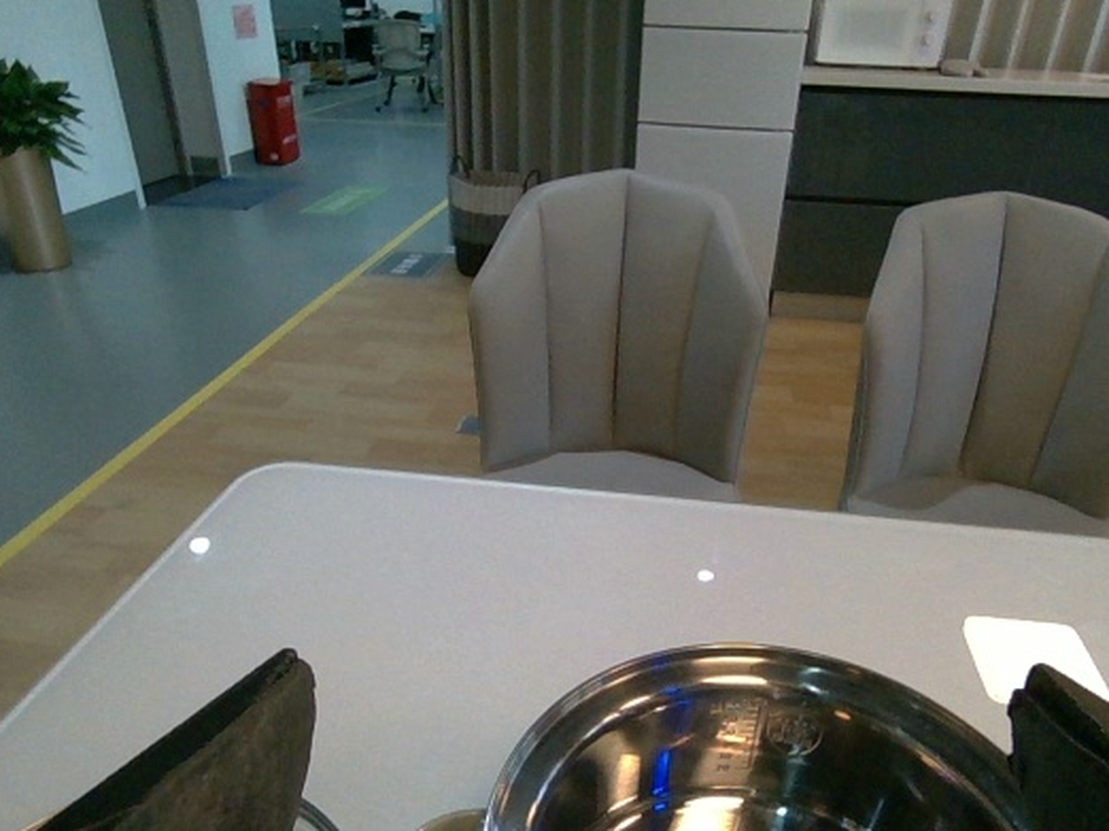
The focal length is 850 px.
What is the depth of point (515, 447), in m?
1.483
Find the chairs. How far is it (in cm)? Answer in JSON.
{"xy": [619, 328], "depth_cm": 145.1}
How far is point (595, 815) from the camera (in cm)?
39.8
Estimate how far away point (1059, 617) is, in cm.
68.7
